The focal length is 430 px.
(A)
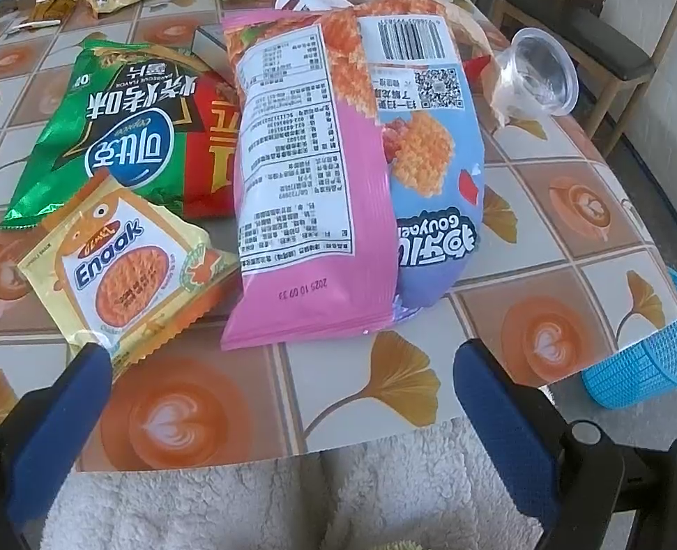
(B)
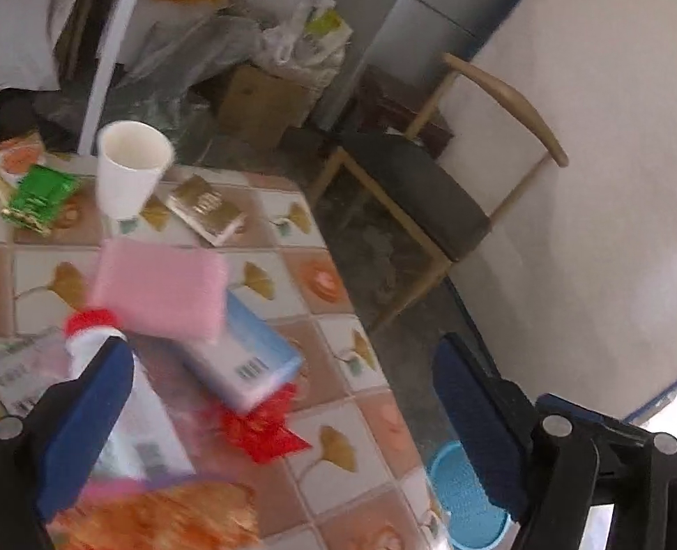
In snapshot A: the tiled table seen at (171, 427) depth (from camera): 16.9 centimeters
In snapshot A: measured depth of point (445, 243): 18.9 centimeters
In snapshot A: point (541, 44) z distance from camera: 30.9 centimeters
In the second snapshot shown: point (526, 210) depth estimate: 138.9 centimeters
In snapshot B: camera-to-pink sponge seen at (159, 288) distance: 30.4 centimeters
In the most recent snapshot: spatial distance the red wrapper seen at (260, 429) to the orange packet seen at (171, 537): 14.8 centimeters
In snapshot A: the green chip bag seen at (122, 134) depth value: 21.9 centimeters
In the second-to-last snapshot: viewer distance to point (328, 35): 19.0 centimeters
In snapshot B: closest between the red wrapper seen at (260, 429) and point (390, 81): the red wrapper seen at (260, 429)
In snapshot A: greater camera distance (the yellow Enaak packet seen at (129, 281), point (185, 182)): point (185, 182)
